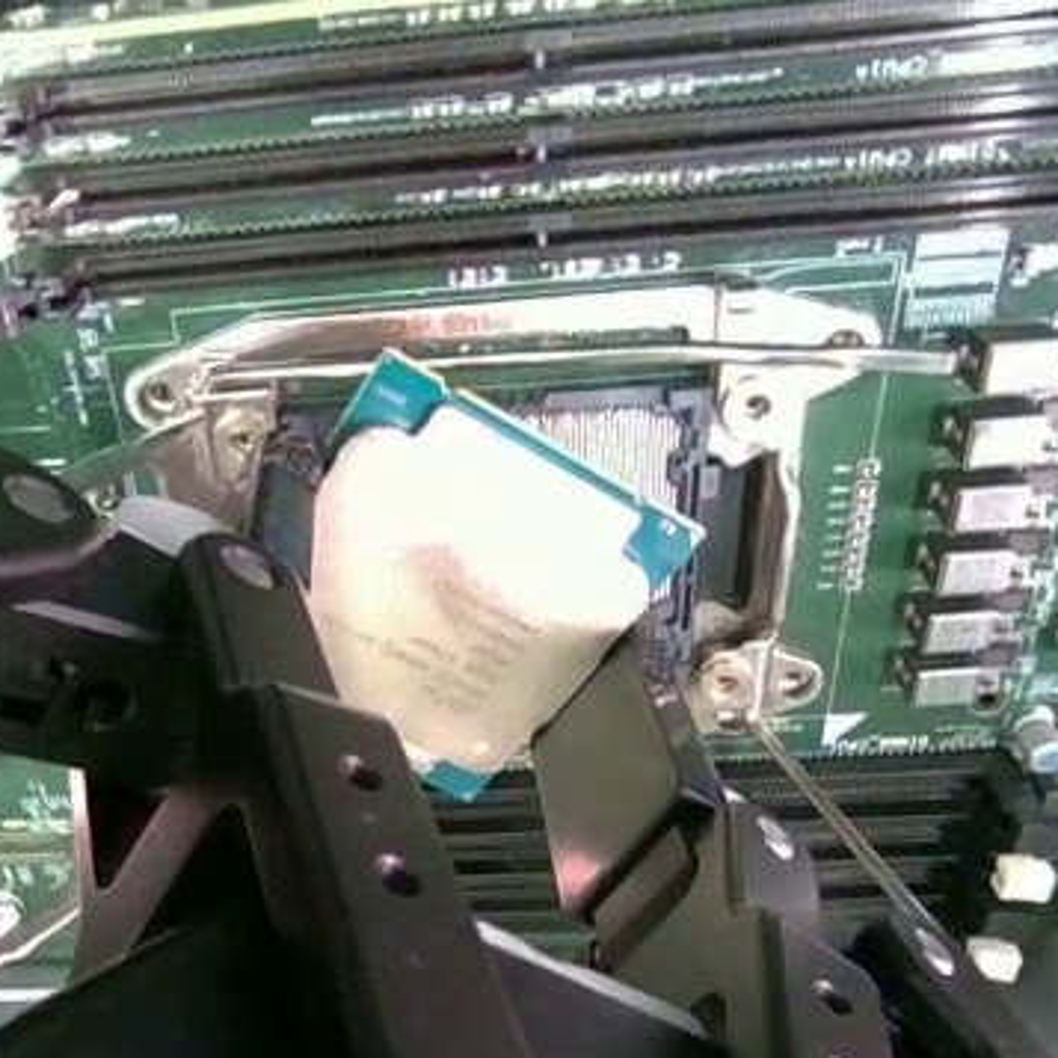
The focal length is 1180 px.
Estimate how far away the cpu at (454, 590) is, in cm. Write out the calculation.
True span ≈ 4.2 cm
Edges: (314, 509), (593, 672)
Span in pixels = √((593 - 314)² + (672 - 509)²) = 323 px
Depth = focal length · true span / span in pixels = 1180 · 4.2 / 323 = 15.3 cm
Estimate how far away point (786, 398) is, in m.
0.159
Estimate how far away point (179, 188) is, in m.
0.147
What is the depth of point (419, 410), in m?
0.144
